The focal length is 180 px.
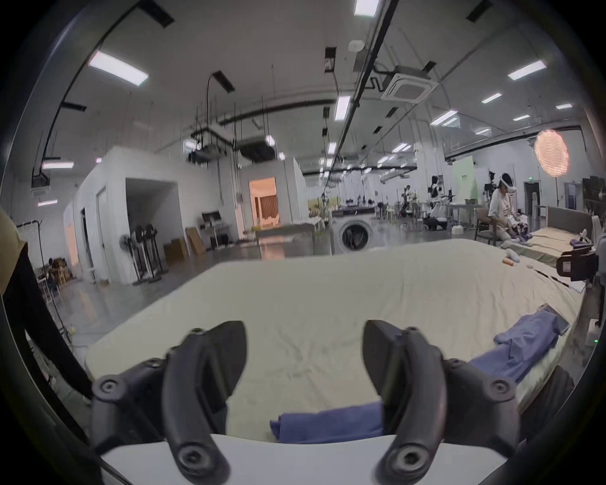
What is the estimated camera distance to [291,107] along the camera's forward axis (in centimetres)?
396.7

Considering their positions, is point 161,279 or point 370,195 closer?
point 161,279

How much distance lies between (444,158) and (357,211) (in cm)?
678.2

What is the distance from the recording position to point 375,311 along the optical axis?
489mm

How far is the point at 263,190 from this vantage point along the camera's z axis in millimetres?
7468

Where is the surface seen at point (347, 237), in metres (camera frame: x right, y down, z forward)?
(0.591, -0.067, 2.379)

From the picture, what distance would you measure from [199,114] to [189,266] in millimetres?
5899

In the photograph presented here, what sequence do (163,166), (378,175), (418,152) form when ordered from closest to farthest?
1. (163,166)
2. (418,152)
3. (378,175)

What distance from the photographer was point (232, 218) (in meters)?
6.548

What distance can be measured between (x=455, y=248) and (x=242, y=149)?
6442 mm

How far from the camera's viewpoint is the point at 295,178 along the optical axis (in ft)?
22.904

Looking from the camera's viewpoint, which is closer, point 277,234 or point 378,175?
point 277,234

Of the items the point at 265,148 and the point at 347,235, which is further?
the point at 265,148

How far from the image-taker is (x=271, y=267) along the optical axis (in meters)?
1.056

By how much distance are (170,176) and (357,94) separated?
5609 millimetres

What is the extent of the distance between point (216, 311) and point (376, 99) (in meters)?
8.519

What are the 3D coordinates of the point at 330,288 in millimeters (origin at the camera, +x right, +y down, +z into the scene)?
(106, 183, 691)

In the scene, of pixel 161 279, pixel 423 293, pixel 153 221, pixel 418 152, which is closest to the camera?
pixel 423 293

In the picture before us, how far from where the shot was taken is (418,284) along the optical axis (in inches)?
23.16

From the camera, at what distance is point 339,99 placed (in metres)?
3.251

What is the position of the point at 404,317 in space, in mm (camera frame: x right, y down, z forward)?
(287, 213, 429)

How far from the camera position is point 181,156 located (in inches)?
252.79

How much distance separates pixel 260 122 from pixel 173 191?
17.088 ft
